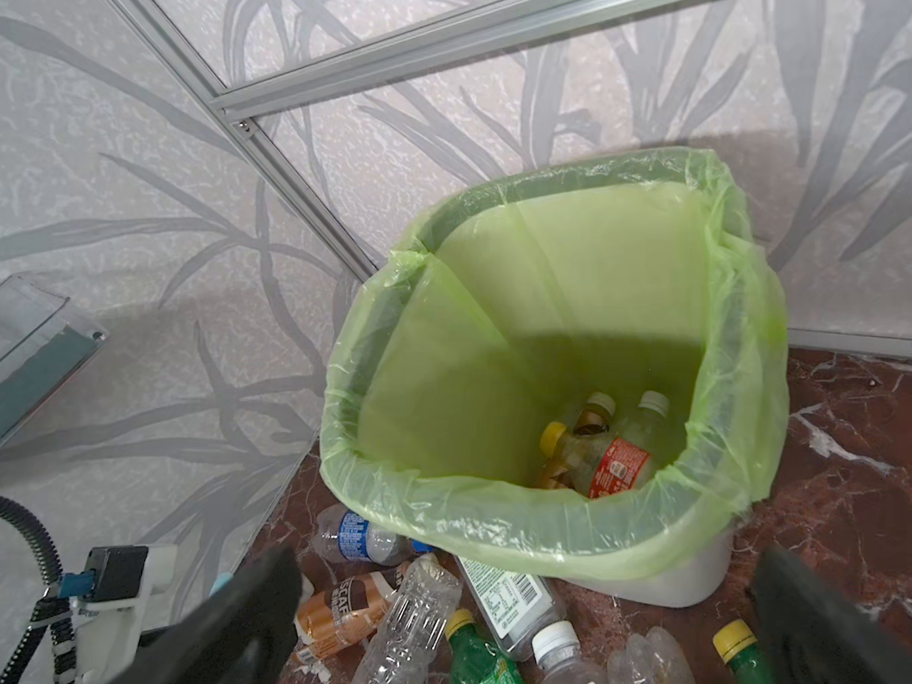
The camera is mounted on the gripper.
To line the gripper up with the white cap at (557, 635) in its own frame, it must move 34cm down.
The distance from the fingertips to the green bottle at (484, 674) is 42cm.
The straight-line distance between the gripper tips and the yellow cap at (734, 637) is 36cm.
Along the tool axis, the white cap at (557, 635) sits beyond the tool tip by 18cm.
The off-center distance of the white cap at (557, 635) from the gripper centerline is 4cm to the right.
